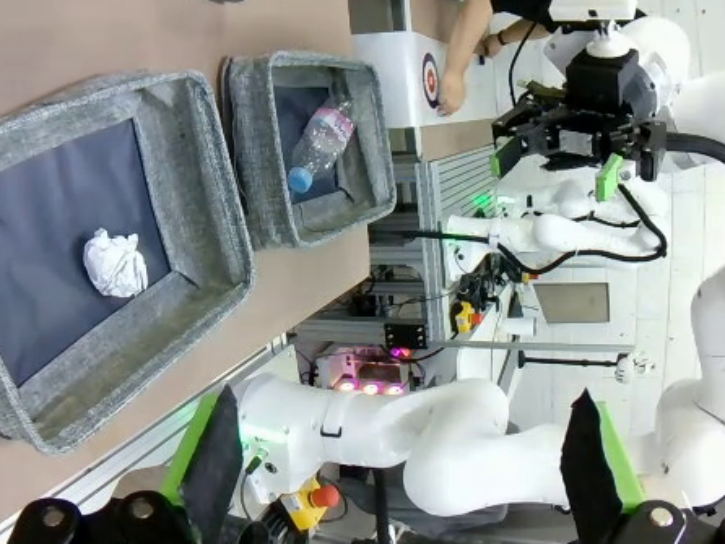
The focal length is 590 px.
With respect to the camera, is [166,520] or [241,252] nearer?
[166,520]

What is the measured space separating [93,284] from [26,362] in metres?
0.101

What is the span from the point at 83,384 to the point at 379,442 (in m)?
0.408

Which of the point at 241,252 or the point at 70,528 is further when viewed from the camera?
the point at 241,252

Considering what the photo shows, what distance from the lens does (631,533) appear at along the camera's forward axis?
9.0 cm

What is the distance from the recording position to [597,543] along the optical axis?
0.108m

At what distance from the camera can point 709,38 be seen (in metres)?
1.986

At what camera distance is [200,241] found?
0.632 m

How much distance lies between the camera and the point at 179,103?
1.868 ft

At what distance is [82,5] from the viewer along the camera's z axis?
19.68 inches

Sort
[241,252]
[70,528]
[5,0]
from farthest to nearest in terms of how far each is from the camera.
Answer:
[241,252] > [5,0] > [70,528]

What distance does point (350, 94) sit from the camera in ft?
2.809

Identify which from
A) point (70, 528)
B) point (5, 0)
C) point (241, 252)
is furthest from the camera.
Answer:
point (241, 252)

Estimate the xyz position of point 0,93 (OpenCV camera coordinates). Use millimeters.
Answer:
(-313, -154, 428)

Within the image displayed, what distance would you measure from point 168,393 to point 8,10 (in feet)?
1.470

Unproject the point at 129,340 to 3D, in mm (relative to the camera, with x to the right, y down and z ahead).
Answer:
(-236, 69, 564)

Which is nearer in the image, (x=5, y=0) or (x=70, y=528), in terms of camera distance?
(x=70, y=528)

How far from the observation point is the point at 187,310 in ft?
2.007

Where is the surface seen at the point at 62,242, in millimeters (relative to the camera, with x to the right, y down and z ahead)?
(-276, -27, 495)

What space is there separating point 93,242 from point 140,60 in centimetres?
21.5

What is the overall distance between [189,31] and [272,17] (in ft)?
0.610

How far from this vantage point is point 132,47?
1.867 feet

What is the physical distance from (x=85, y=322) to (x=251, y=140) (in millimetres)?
277
